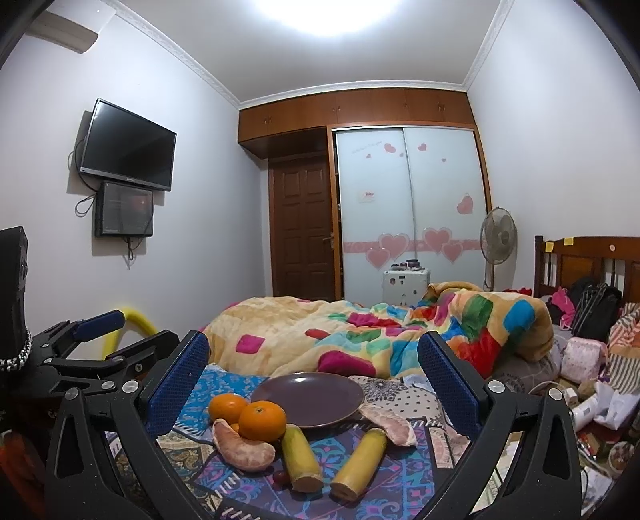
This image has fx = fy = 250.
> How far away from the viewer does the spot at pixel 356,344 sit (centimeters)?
75.5
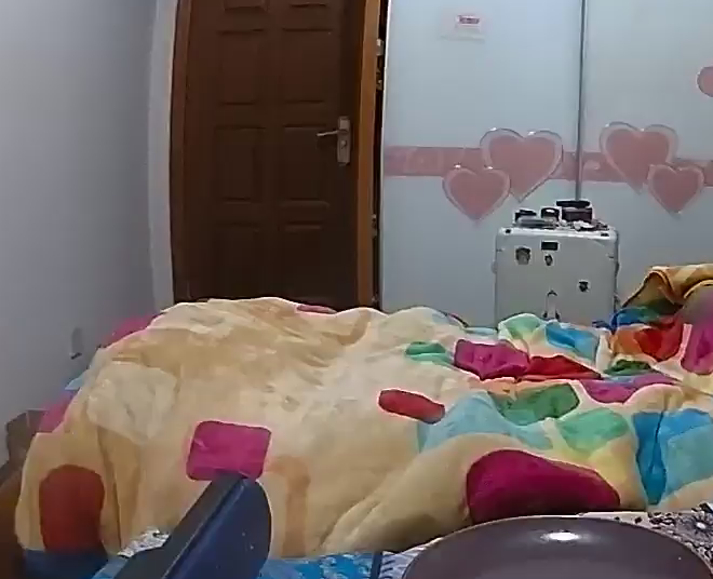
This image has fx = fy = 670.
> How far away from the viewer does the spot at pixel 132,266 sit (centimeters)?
269.8
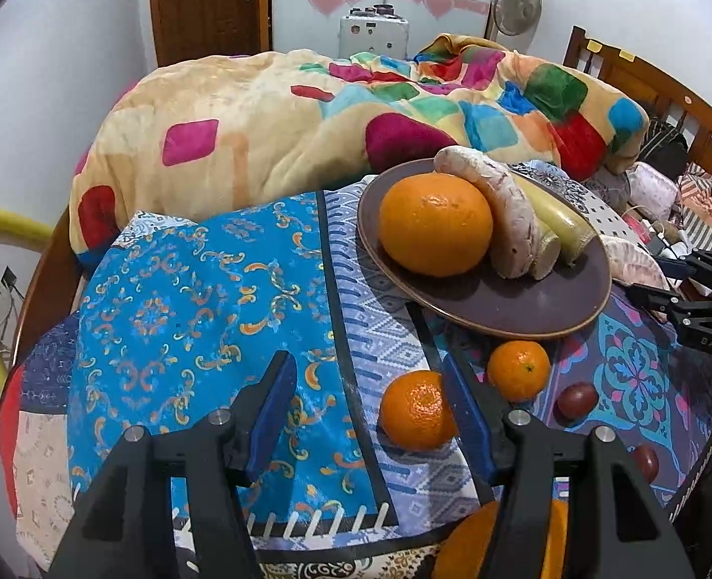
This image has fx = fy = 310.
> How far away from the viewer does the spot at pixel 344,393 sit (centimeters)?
14.5
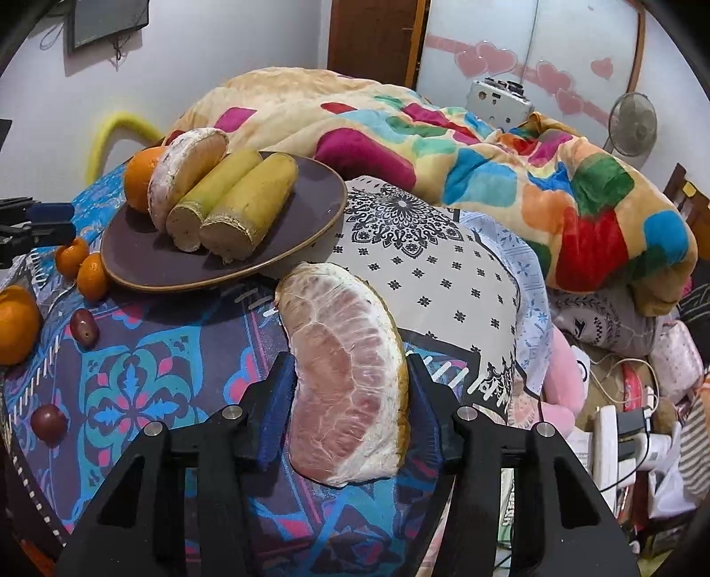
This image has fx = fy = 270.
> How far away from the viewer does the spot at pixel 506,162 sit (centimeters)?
41.3
